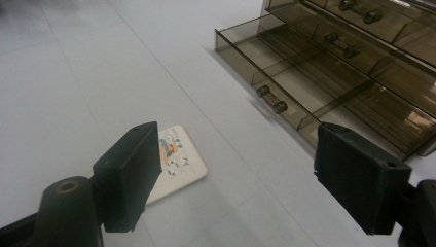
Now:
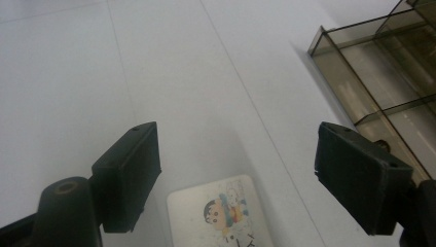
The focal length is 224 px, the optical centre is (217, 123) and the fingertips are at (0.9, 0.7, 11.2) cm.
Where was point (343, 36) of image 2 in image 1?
[234, 35]
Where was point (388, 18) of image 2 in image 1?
[260, 19]
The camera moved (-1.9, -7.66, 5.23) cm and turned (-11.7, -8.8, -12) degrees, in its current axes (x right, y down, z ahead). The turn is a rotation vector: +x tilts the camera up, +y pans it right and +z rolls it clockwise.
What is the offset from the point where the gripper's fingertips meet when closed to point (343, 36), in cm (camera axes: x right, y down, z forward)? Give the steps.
In image 1: (234, 35)
Lens distortion: small
Corrected for the turn = (234, 35) rotated by (11.7, 8.8, 12) degrees = (299, -17)
Shift in y = -17 - 36 = -53 px
Pixels from centre = -17 - 123 = -140 px
Depth = (focal length * move down - pixels from centre * move ahead) / shift = (224 * (-7.66) - (-140) * 5.23) / (-53) = (-1715.84 - (-732.2)) / (-53) = -983.64 / (-53) = 18.6 cm
Right of the camera: about 10.6 cm
Down from the camera: about -7.3 cm
Offset = (right, down, depth) - fingertips = (10.6, -7.3, 18.6) - (0.9, 0.7, 11.2) = (9.7, -8.0, 7.4) cm
If I closed now, would that point be between the fingertips? no
